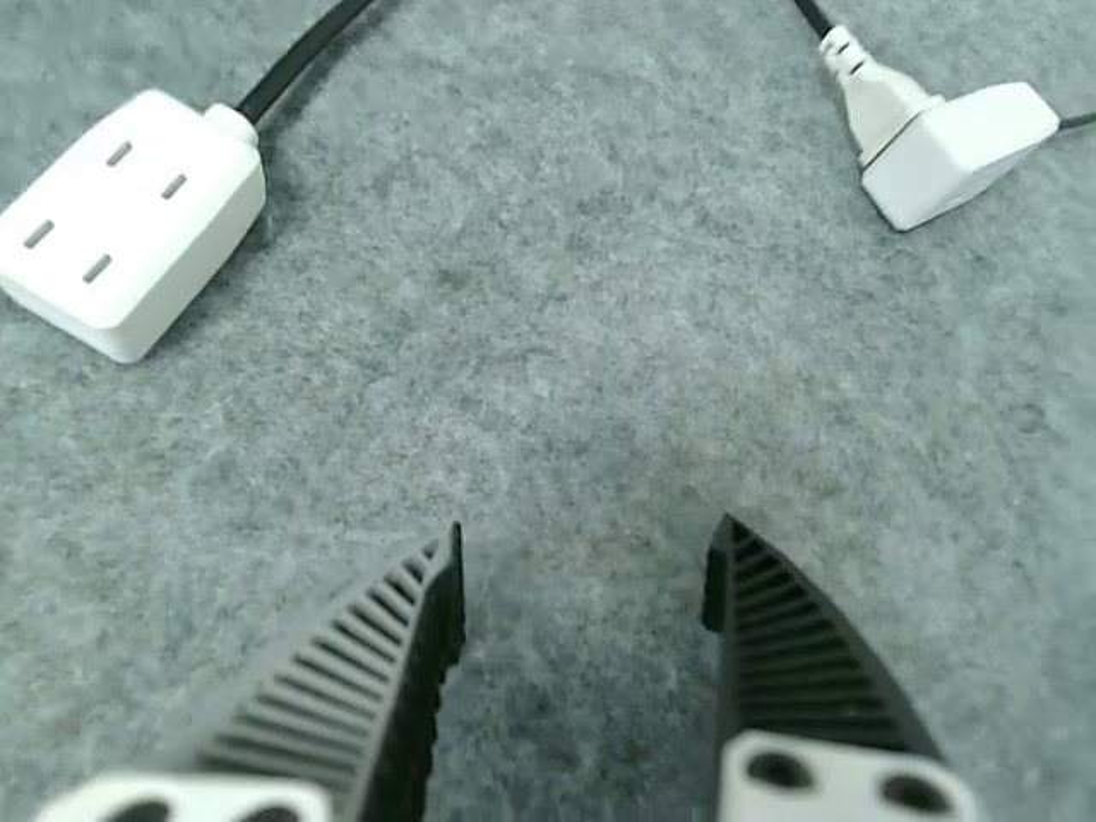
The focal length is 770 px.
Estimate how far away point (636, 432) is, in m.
0.162
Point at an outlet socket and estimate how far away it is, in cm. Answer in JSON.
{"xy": [125, 225], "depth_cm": 13.2}
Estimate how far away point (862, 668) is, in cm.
9.5
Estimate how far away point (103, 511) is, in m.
0.134
